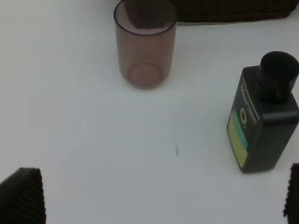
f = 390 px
Measured left/right from the fingertips, the cup seen at x=144, y=42 sits 1.2 cm left.
In the pointing direction, the distance still to close between the jaws and the cup seen at x=144, y=42 is 28.6 cm.
